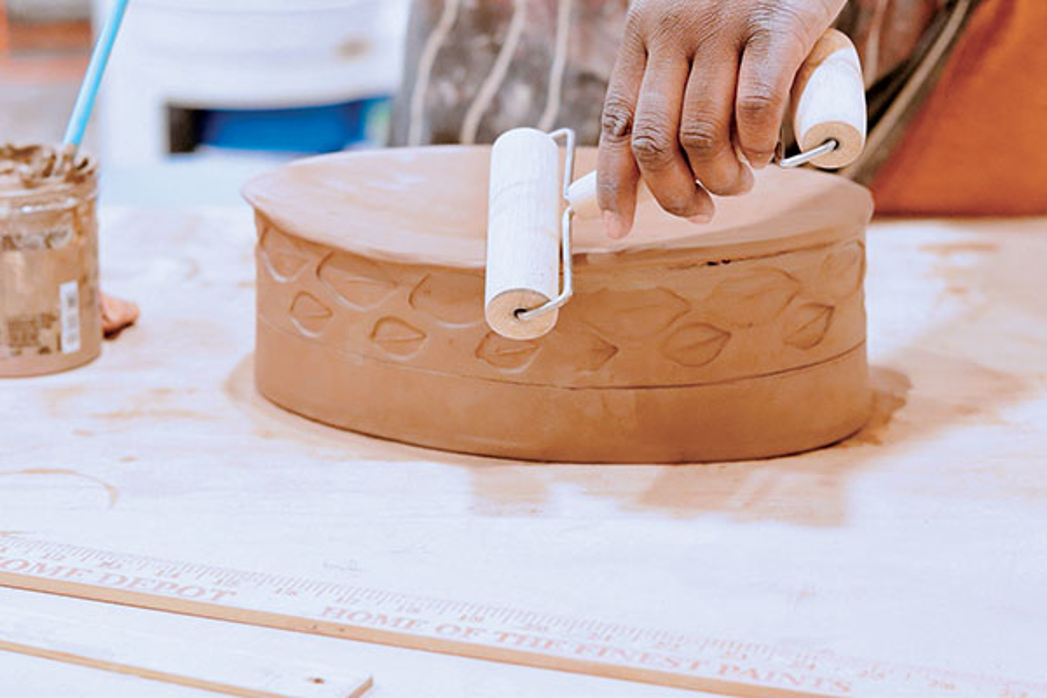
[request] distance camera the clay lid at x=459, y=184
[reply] ~108.0 centimeters
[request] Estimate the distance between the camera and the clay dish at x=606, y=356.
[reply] ~94.7 centimeters
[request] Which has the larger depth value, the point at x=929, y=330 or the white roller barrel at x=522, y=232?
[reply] the point at x=929, y=330
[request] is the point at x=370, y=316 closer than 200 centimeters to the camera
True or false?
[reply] true
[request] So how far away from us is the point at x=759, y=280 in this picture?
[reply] ~94.6 centimeters
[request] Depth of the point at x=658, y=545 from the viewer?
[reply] ~89.6 centimeters
